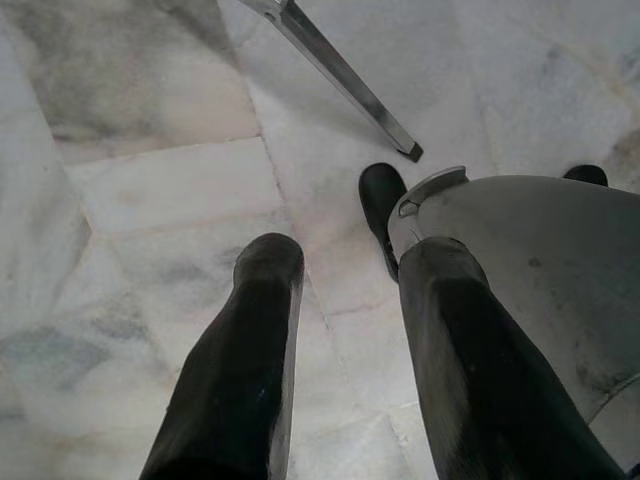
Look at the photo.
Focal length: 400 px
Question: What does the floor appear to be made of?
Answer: The floor appears to be made of marble or marble-look tiles.

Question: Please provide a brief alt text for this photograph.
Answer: Dark gripper fingers above a pale tiled floor

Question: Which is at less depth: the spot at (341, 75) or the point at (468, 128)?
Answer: the spot at (341, 75)

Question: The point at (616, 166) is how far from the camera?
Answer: roughly 22.2 in

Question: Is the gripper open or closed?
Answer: The gripper is open, with a clear gap between its two dark fingers.

